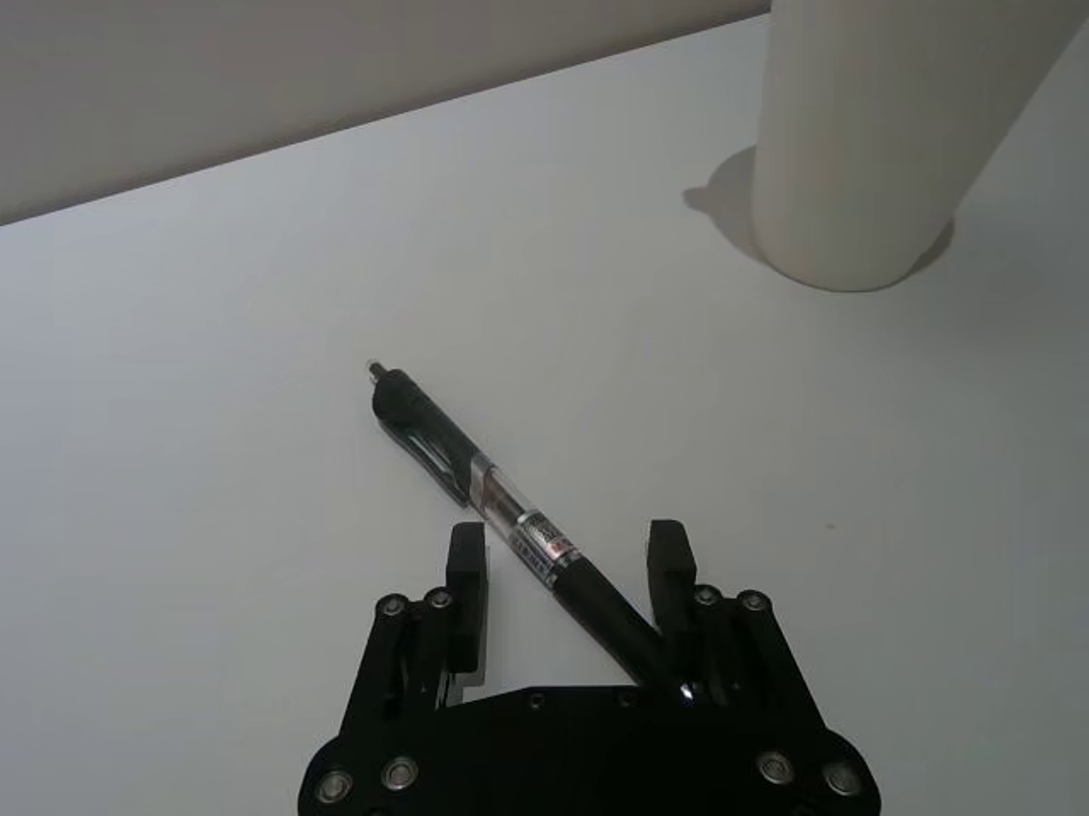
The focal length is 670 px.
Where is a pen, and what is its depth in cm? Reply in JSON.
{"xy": [405, 412], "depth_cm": 20.0}
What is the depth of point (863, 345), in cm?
22.0
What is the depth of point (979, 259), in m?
0.242
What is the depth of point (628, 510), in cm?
18.7
